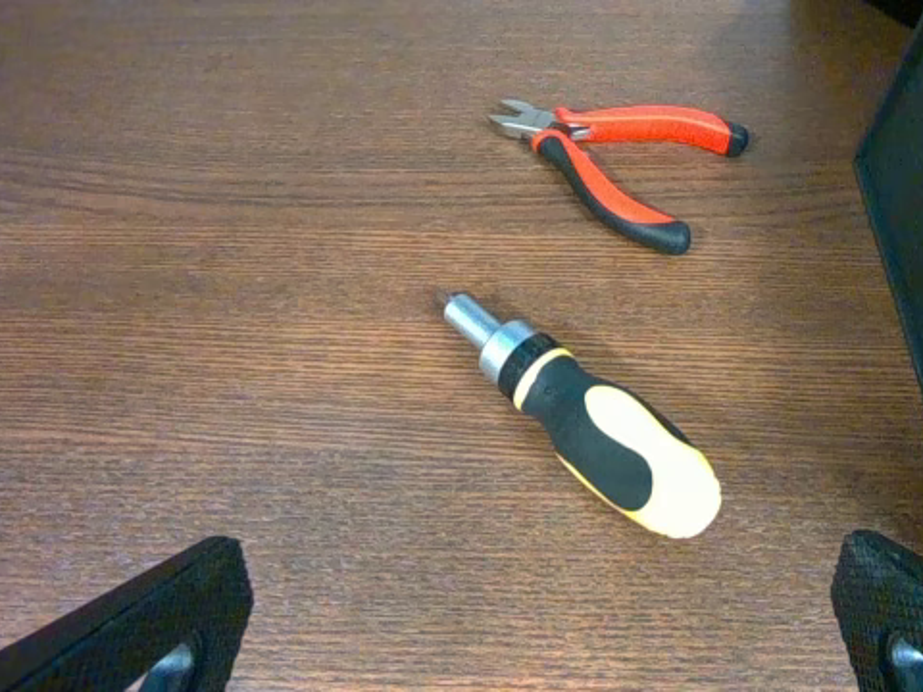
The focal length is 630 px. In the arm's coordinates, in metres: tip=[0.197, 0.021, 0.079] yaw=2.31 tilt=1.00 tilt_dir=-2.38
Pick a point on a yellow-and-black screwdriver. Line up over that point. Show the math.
Yellow-and-black screwdriver: pixel (627, 452)
Where the gripper would land: (553, 640)
Offset right in the image ≈ 0.021 m
Offset up in the image ≈ 0.044 m
Image right, in the arm's axes = (cos(yaw), sin(yaw)) = (cos(2.31), sin(2.31)) = (-0.674, 0.739)
Image up, in the arm's axes = (-sin(yaw), cos(yaw)) = (-0.739, -0.674)
Move = offset right · image right + offset up · image up = 0.021 · (-0.674, 0.739) + 0.044 · (-0.739, -0.674) = (-0.047, -0.014) m
Target = tip + move = (0.197, 0.021) + (-0.047, -0.014) = (0.150, 0.007) m
Distance to move = √((-0.047)² + (-0.014)²) = 0.049 m
Lined up to begin with (within 0.02 m)? 0.049 ≥ 0.02, so no
